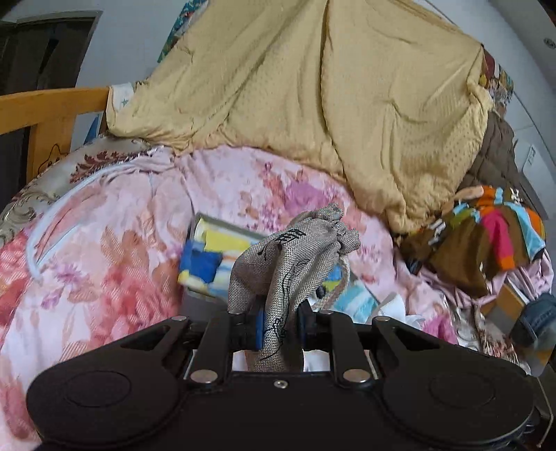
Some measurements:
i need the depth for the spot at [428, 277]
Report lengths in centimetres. roughly 61.7 cm
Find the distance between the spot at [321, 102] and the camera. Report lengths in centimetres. roughly 80.2 cm
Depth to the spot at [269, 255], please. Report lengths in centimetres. roughly 14.2 cm
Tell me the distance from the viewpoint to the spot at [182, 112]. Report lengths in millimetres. roughly 660 mm
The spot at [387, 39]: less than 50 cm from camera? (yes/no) no
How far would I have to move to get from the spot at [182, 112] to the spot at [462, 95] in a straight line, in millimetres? roughly 1034 mm
